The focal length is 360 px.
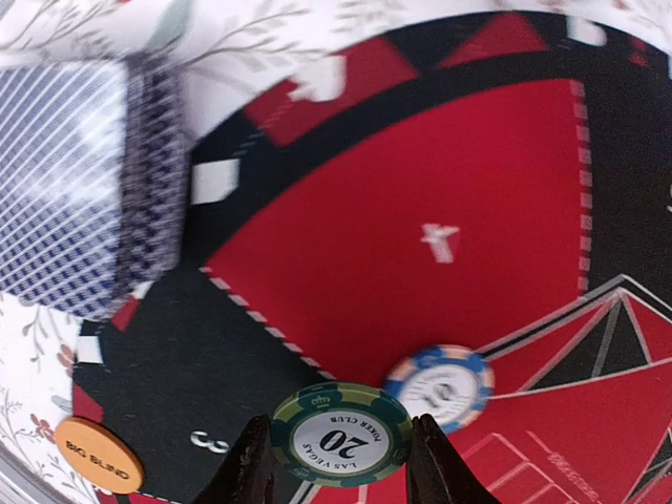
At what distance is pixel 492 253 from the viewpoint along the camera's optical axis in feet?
0.35

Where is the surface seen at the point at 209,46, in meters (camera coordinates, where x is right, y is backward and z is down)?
(-0.038, -0.089, -0.059)

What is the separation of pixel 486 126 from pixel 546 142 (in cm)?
2.2

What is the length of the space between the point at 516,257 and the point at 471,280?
17mm

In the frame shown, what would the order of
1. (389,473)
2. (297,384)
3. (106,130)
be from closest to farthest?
(106,130), (389,473), (297,384)

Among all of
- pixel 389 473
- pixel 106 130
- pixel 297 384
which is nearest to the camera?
pixel 106 130

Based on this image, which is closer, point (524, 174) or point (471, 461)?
point (524, 174)

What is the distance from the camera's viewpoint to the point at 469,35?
0.09 m

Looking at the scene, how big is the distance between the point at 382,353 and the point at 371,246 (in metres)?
0.04

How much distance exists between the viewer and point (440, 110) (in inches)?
3.71

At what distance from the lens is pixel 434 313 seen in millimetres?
110

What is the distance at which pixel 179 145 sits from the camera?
0.283 ft

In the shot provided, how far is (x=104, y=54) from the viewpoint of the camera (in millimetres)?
86

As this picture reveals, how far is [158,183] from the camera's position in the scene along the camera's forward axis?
0.275 ft

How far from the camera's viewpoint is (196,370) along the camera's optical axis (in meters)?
0.11

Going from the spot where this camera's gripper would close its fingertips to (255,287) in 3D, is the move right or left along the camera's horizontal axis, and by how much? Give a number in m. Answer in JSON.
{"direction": "left", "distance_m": 0.026}

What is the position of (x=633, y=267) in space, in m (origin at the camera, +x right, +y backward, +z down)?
(0.119, -0.110, 0.007)

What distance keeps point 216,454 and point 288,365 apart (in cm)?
5.6

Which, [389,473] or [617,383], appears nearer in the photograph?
[389,473]

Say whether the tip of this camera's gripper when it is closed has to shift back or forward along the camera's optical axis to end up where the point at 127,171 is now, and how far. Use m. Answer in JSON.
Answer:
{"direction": "back", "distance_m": 0.022}

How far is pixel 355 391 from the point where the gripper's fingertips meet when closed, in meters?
0.02

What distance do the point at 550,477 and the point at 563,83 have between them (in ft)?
0.60

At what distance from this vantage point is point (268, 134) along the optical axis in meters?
0.10

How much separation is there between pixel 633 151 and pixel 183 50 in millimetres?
158

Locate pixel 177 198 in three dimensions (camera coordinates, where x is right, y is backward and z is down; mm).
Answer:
(-44, -91, -14)

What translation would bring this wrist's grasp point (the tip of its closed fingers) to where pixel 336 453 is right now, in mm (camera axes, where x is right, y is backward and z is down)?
(-2, 7, 3)

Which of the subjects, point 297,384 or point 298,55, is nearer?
point 298,55
